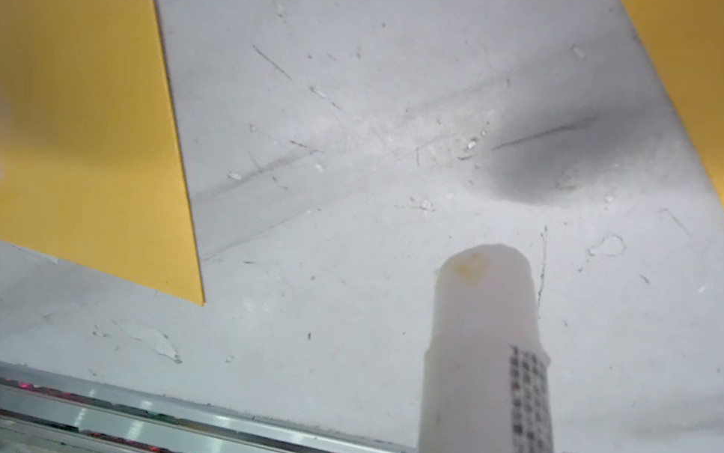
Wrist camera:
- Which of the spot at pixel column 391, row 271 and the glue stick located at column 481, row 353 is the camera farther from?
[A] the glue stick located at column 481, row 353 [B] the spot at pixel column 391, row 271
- [B] the spot at pixel column 391, row 271
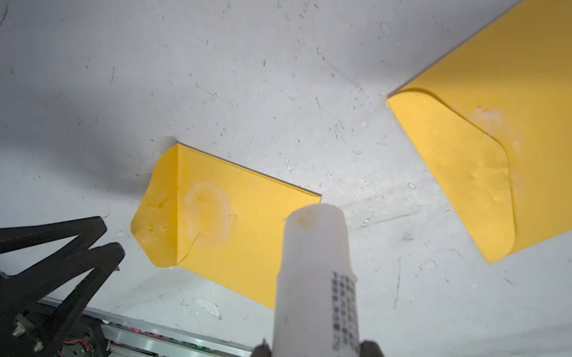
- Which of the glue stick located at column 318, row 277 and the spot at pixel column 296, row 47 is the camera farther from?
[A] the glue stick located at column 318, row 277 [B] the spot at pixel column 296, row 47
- [B] the spot at pixel column 296, row 47
